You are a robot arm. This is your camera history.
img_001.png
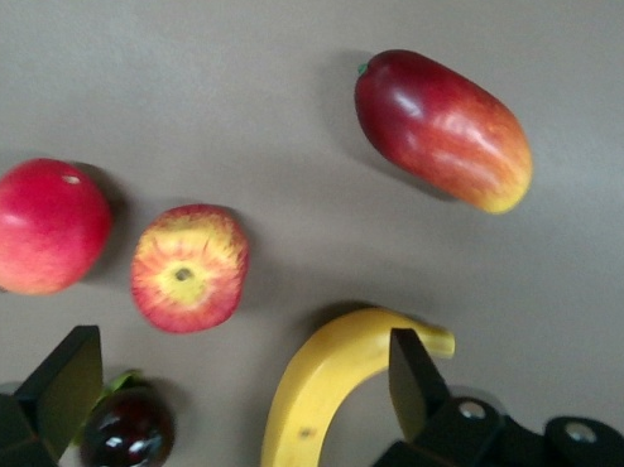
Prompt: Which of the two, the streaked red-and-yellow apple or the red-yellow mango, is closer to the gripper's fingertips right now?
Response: The streaked red-and-yellow apple

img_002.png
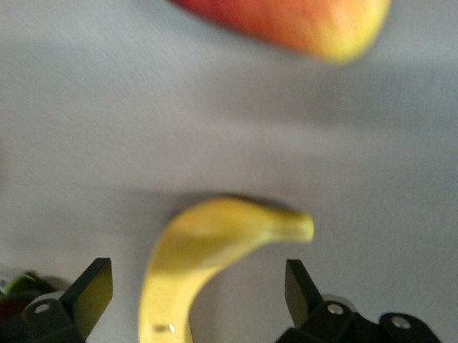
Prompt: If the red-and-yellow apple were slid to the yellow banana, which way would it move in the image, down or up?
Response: Down

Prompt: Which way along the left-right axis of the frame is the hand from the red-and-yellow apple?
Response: Left

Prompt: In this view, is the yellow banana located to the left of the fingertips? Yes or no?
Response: No

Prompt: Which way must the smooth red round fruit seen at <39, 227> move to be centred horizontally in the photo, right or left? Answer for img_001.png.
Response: Right

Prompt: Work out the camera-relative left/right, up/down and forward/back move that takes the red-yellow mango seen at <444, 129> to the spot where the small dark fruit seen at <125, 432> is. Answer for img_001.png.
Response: Left by 18.4 centimetres, down by 18.2 centimetres, forward by 2.7 centimetres

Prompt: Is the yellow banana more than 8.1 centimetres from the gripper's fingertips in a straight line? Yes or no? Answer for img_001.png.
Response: Yes

